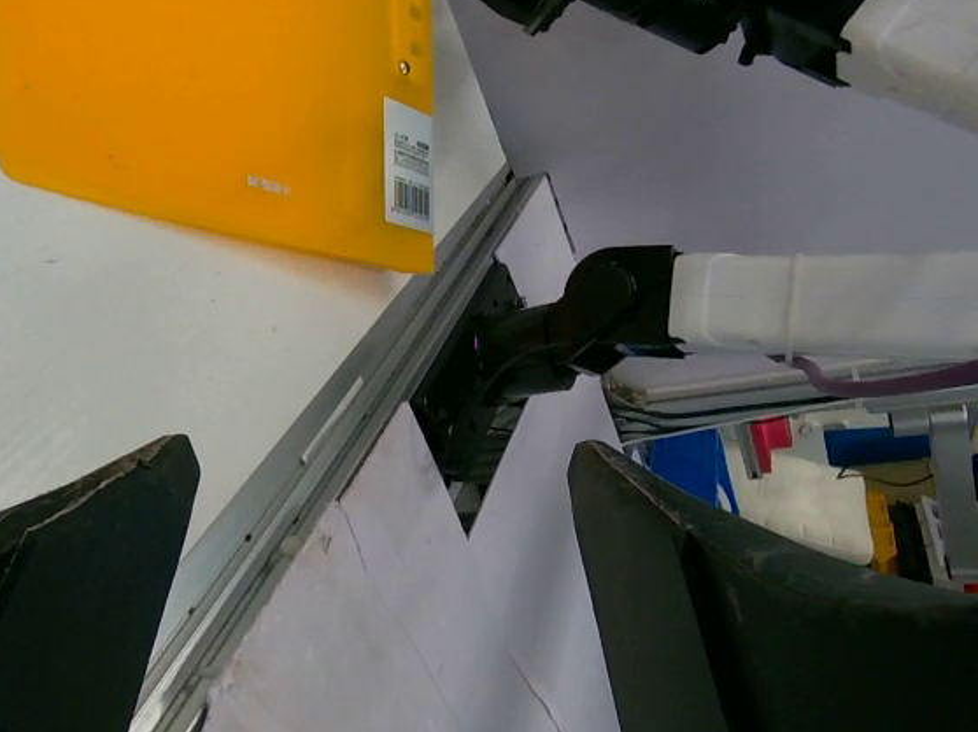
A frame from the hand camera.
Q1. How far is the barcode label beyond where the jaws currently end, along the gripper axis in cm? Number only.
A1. 28.6

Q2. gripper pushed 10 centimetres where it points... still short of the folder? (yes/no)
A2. yes

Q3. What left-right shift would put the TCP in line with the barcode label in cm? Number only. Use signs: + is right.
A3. 0.7

